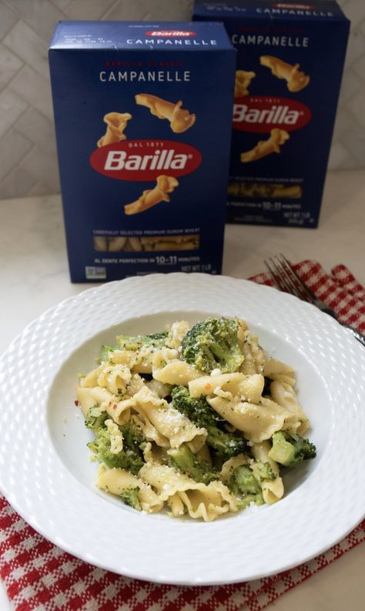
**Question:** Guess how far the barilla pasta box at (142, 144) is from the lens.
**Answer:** Around 0.797 m

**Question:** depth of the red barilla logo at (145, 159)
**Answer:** Around 0.806 m

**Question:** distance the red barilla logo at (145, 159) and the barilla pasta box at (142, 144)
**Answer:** Around 0.014 m

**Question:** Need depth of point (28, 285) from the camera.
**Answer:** Around 0.884 m

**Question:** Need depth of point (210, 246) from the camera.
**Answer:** Around 0.867 m

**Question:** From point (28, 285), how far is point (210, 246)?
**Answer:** Around 0.160 m

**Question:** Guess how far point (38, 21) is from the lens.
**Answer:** Around 0.900 m

